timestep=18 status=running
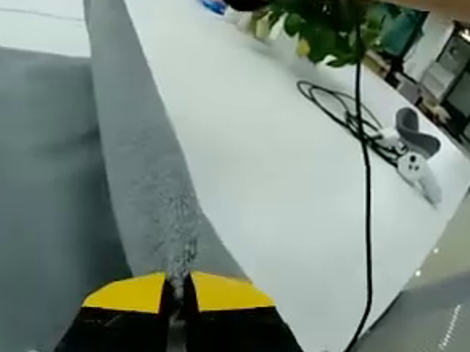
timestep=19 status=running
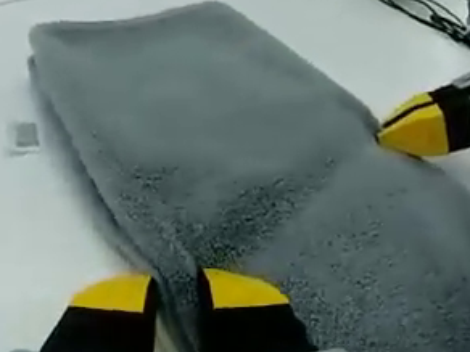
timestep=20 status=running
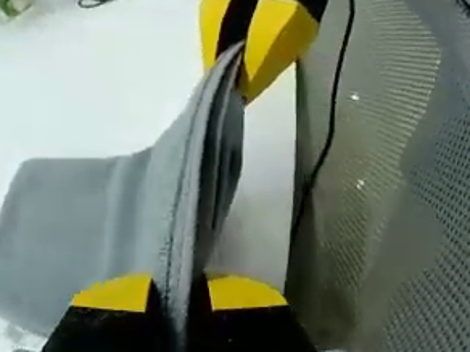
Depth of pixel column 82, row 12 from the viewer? Roughly 60.6 cm.
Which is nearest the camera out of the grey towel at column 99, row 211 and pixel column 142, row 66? The nearer one is the grey towel at column 99, row 211.
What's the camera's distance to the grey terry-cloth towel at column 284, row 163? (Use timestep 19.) Estimated at 17.1 cm.
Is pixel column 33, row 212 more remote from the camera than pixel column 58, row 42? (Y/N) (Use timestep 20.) N
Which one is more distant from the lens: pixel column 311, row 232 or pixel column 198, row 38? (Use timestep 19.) Pixel column 198, row 38 is further away.
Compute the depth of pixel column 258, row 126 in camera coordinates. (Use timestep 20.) Looks like 35.0 cm.
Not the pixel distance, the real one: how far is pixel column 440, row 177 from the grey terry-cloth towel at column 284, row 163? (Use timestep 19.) ~11.2 cm
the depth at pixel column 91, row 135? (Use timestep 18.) 30.2 cm from the camera.
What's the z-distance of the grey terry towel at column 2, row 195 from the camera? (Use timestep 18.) Depth: 20.6 cm.
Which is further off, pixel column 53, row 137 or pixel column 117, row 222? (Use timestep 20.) Pixel column 53, row 137 is further away.
